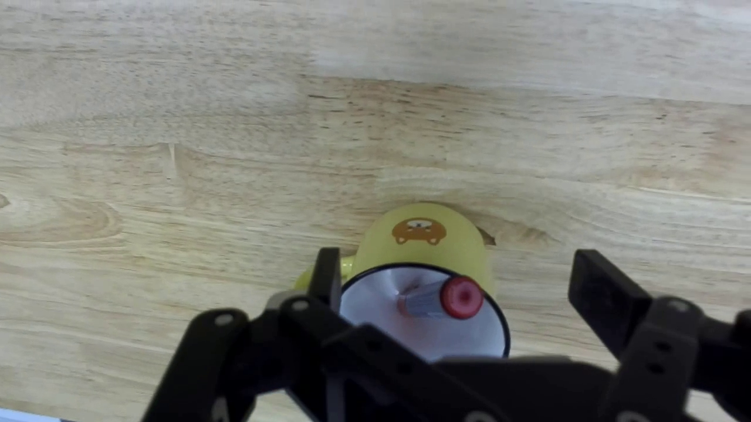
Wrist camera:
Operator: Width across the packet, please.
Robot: There isn't a packet in this view.
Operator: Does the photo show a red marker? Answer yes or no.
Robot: yes
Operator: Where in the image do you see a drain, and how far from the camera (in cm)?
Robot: I can't find the drain in this picture.
